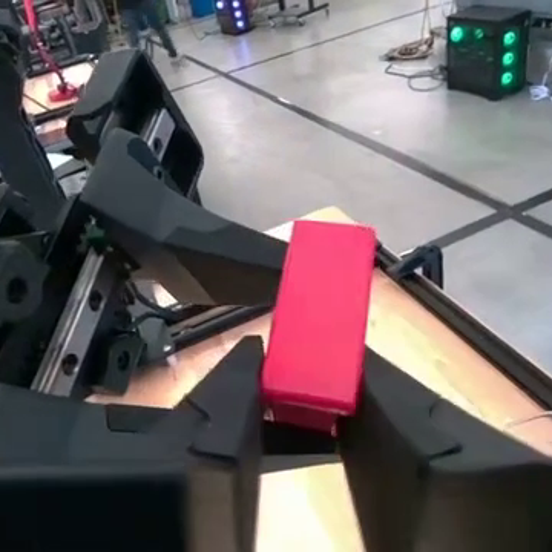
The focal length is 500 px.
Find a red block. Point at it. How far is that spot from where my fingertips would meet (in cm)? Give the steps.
Where the fingertips would meet: at (304, 357), depth ≈ 10.9 cm
Red block: at (316, 344), depth ≈ 8.8 cm
Ahead = object depth - fingertip depth = 8.8 - 10.9 = -2.1 cm
Right of the fingertips ≈ 0.0 cm
Down from the fingertips ≈ -0.6 cm
Distance = √(ahead² + right² + down²) = √((-2.1)² + 0.0² + (-0.6)²) = 2.2 cm
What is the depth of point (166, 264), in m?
0.15
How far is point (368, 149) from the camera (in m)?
2.95
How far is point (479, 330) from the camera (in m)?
0.55
